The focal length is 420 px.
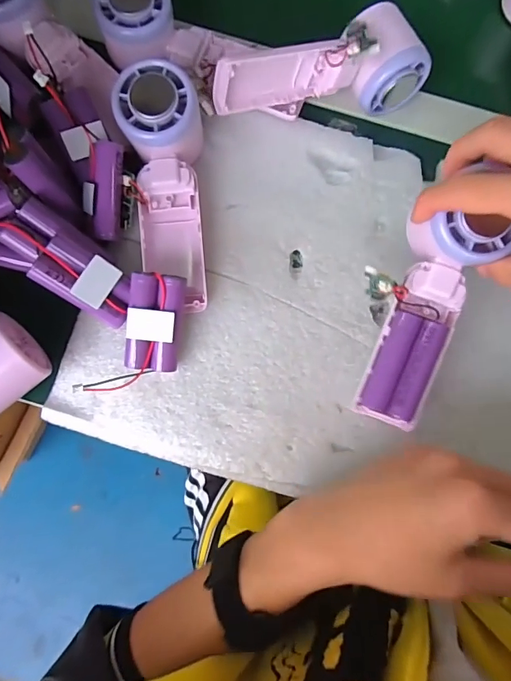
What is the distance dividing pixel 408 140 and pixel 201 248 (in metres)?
0.197

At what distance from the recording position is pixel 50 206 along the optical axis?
0.289 metres

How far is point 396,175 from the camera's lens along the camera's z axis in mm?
333

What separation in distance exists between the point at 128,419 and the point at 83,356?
0.188ft

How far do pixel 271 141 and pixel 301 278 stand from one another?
11.4 cm

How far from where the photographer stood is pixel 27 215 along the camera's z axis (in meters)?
0.271

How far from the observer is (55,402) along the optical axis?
0.984 ft

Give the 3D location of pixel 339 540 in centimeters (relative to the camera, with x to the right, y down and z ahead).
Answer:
(4.6, 10.9, 22.9)

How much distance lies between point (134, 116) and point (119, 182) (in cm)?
4.4

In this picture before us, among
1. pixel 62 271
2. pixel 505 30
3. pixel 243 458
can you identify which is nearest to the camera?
pixel 62 271

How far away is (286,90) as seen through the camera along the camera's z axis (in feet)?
1.048

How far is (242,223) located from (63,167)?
141 millimetres

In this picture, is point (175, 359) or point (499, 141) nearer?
point (499, 141)

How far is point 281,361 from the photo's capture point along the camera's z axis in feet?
1.004

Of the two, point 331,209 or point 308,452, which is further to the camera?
point 331,209

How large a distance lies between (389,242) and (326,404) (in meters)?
0.136

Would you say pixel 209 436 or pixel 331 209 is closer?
pixel 209 436

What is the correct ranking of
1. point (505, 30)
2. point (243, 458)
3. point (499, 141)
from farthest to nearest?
point (505, 30)
point (243, 458)
point (499, 141)

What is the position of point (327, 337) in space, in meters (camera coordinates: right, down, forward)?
(0.053, -0.002, 0.311)

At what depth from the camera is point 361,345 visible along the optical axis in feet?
1.016

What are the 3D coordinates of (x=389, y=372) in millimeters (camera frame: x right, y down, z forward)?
(87, 21, 274)

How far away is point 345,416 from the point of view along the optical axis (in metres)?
0.299

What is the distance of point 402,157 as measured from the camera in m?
0.336
